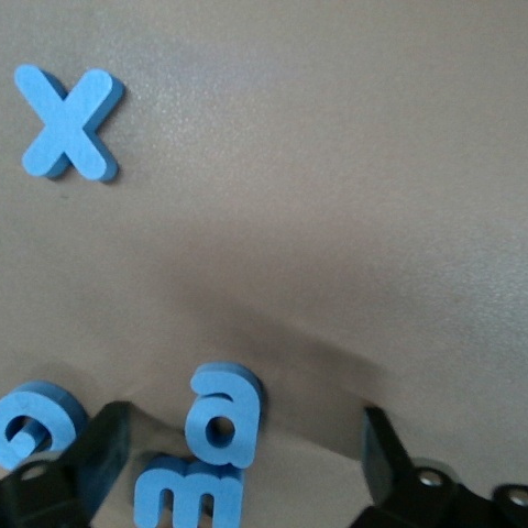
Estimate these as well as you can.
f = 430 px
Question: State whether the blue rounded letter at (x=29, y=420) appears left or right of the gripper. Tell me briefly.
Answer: With the gripper as reference, the blue rounded letter at (x=29, y=420) sits to the left.

